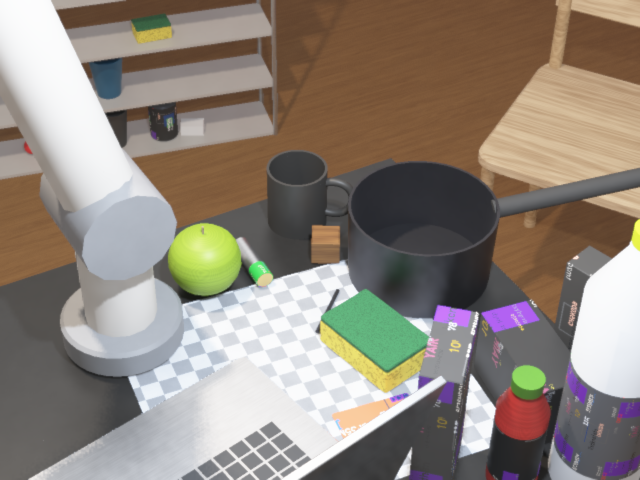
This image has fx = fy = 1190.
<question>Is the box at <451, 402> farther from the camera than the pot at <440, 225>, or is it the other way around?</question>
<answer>The pot.</answer>
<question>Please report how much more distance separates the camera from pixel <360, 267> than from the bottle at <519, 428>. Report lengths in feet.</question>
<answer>0.8 feet.</answer>
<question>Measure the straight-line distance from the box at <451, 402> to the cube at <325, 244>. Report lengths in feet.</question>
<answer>1.3 feet.</answer>
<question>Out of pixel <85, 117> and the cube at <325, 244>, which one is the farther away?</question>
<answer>The cube at <325, 244>.</answer>
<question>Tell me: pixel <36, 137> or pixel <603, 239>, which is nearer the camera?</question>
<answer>Pixel <36, 137>.</answer>
